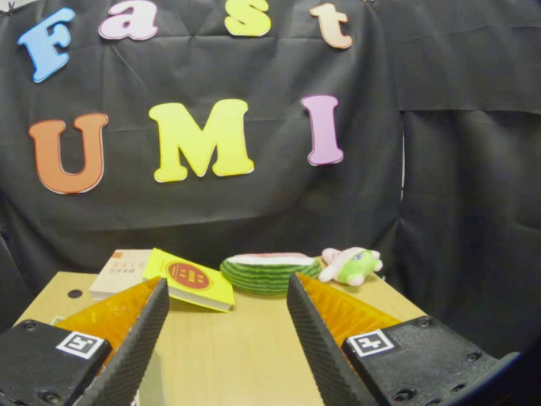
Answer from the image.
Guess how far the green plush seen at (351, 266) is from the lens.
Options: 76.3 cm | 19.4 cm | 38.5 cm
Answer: 76.3 cm
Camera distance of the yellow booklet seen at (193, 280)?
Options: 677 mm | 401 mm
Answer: 677 mm
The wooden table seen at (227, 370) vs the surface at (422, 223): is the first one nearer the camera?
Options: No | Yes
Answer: Yes
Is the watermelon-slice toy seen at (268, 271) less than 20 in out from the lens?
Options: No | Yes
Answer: No
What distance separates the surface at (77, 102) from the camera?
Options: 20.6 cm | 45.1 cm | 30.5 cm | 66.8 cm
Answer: 66.8 cm
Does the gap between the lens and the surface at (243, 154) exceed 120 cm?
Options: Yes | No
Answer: No
